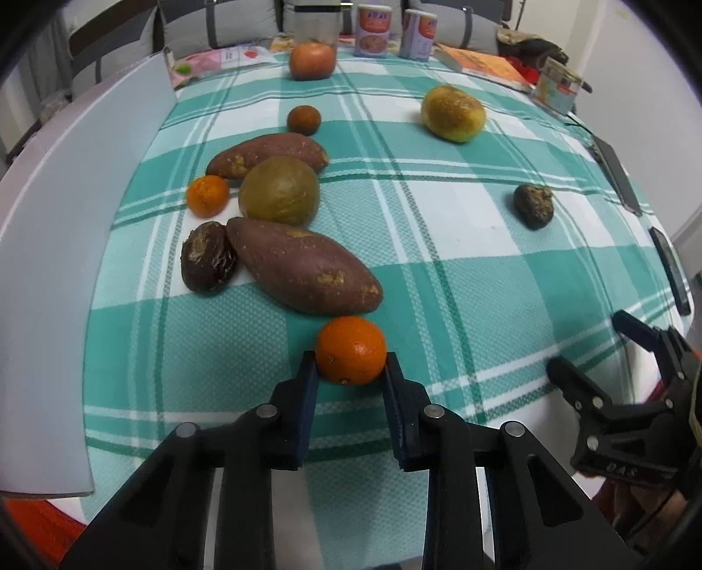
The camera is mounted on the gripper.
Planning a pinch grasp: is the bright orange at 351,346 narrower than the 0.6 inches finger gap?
no
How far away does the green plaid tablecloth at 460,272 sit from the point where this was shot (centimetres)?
about 15.9 centimetres
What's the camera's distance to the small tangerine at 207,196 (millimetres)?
about 158 millimetres
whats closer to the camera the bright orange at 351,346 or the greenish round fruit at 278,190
the bright orange
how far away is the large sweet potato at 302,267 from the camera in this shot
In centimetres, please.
about 11.8 centimetres
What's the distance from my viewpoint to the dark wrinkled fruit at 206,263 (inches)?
about 5.1 inches
